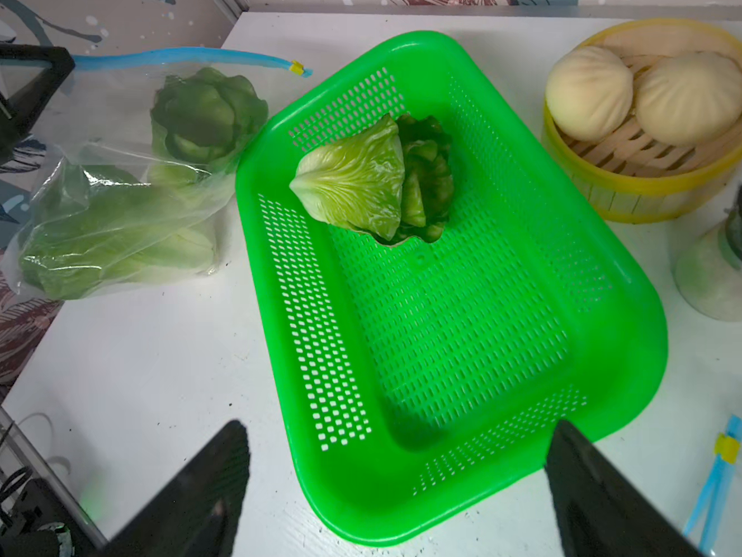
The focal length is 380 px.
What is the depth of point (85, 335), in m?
0.537
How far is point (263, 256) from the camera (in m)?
0.355
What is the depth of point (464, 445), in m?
0.299
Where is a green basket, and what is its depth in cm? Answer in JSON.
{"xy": [379, 526], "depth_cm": 23.7}
